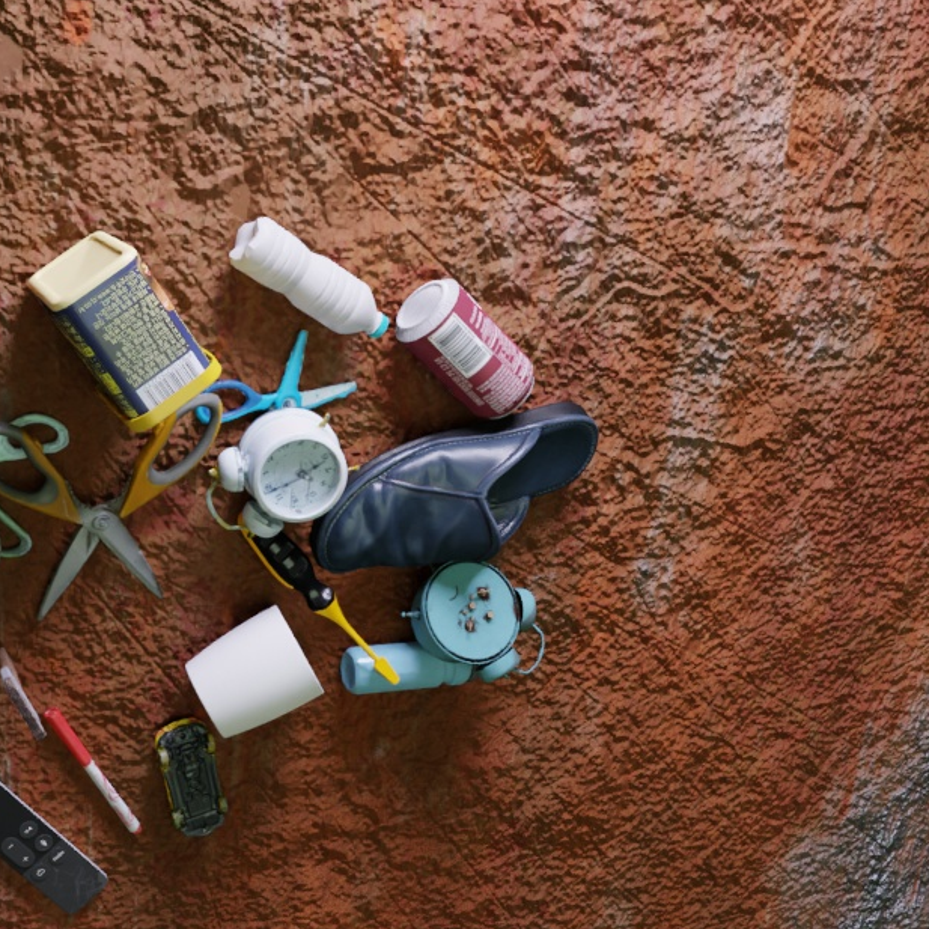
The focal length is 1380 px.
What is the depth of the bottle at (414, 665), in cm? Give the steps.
Opposite edges: (341, 679), (474, 667)
Real size parallel to the image plane: about 11.5 cm
Apparent size = sqrt((474 - 341)^2 + (679 - 667)^2) = 134 px
Depth = focal length * real size / apparent size = 1380 * 11.5 / 134 = 118.4 cm
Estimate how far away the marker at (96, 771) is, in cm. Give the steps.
Opposite edges: (46, 708), (139, 832)
Real size parallel to the image plane: about 12.7 cm
Apparent size = sqrt((139 - 46)^2 + (832 - 708)^2) = 155 px
Depth = focal length * real size / apparent size = 1380 * 12.7 / 155 = 113.1 cm
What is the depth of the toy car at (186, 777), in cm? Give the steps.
Opposite edges: (179, 718), (207, 834)
Real size parallel to the image plane: about 10.0 cm
Apparent size = sqrt((207 - 179)^2 + (834 - 718)^2) = 119 px
Depth = focal length * real size / apparent size = 1380 * 10.0 / 119 = 116.0 cm
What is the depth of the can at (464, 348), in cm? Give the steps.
Opposite edges: (410, 294), (522, 404)
Real size parallel to the image plane: about 12.5 cm
Apparent size = sqrt((522 - 410)^2 + (404 - 294)^2) = 157 px
Depth = focal length * real size / apparent size = 1380 * 12.5 / 157 = 109.9 cm
